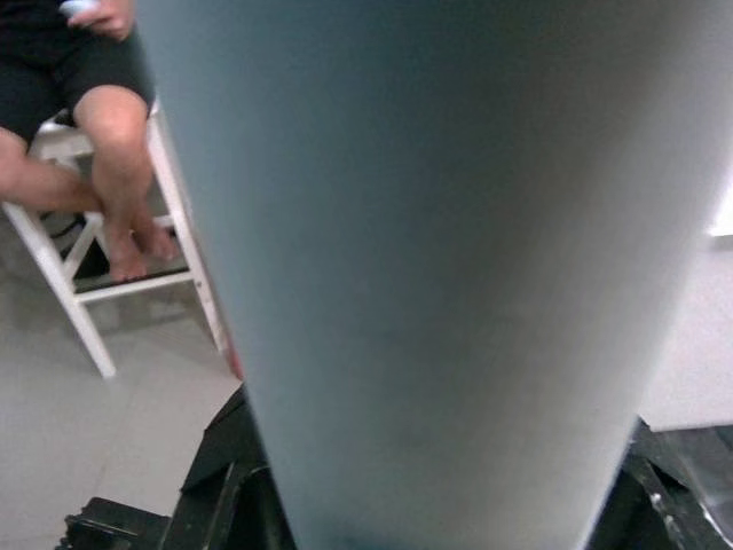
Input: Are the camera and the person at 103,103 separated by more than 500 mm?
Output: yes
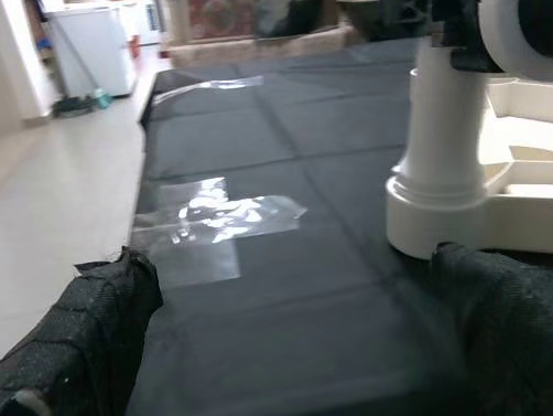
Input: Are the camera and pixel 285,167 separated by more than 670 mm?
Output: no
